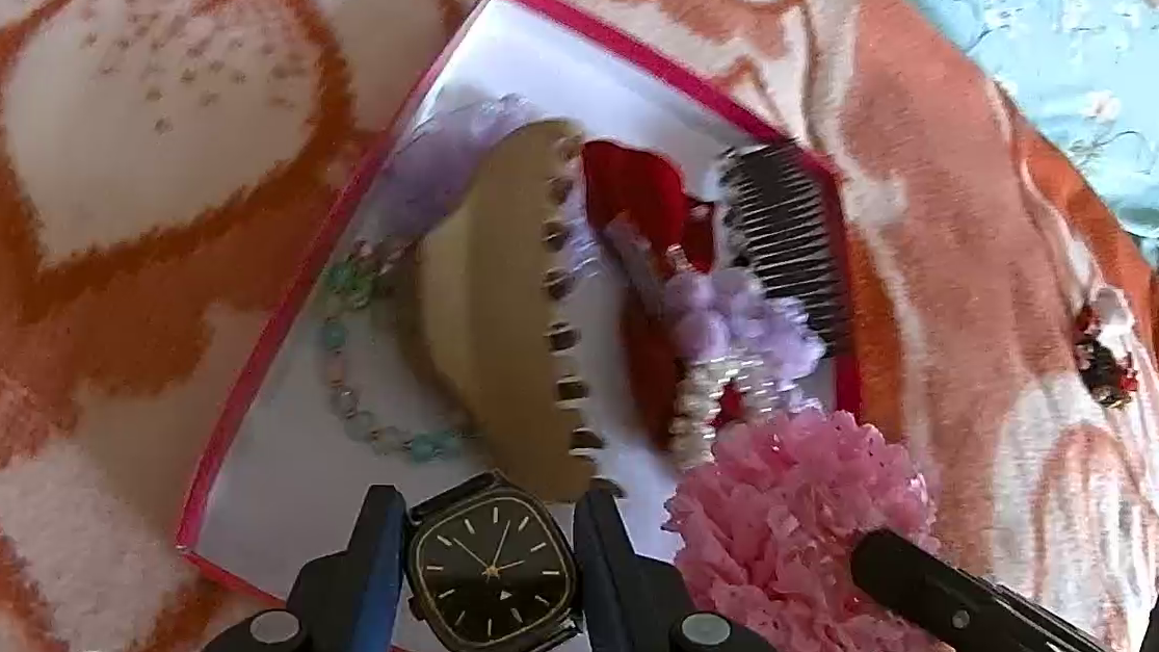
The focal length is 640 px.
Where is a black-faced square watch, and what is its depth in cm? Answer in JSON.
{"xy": [493, 579], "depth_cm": 10.9}
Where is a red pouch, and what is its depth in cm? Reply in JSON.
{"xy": [633, 190], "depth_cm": 24.3}
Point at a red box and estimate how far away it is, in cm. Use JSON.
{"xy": [301, 326], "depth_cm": 18.3}
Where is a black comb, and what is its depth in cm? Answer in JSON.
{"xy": [788, 233], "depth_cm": 26.8}
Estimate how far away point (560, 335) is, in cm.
18.4
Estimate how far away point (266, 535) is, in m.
0.157
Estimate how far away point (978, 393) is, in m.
0.303
